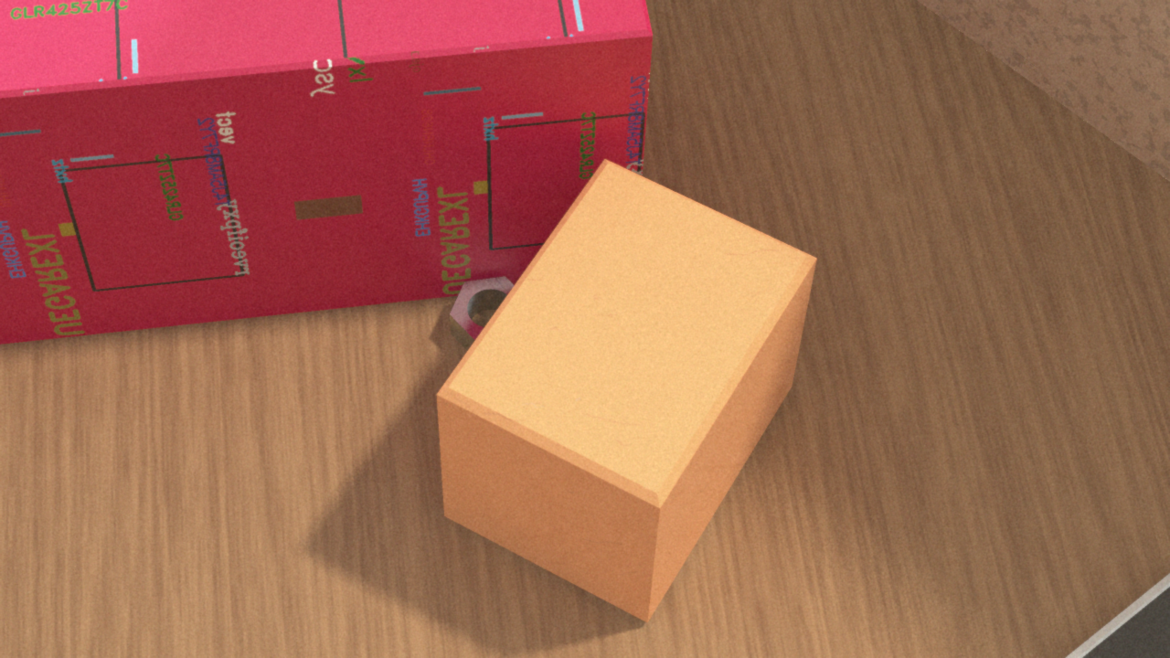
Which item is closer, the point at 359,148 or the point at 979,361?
the point at 359,148

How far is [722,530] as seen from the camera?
1.244 feet

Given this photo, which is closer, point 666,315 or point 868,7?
point 666,315

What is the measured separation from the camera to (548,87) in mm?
356

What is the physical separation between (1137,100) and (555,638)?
0.15 metres

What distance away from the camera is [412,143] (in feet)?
1.19

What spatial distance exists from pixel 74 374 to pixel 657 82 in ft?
0.41

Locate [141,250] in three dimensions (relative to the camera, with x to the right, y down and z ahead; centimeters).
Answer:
(-7.6, -1.3, 37.7)

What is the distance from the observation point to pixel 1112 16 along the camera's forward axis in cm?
40.5

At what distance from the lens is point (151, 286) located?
38.7 cm

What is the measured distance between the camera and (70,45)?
344 mm

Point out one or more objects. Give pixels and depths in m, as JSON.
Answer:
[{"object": "block", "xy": [622, 387], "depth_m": 0.344}]

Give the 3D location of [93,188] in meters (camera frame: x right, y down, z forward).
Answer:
(-0.081, -0.023, 0.361)

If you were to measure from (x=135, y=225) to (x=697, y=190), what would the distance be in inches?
4.26

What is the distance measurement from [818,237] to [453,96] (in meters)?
0.09

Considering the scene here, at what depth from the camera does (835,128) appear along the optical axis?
42.7 cm

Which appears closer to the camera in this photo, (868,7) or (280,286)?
(280,286)

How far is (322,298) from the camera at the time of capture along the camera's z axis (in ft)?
1.30
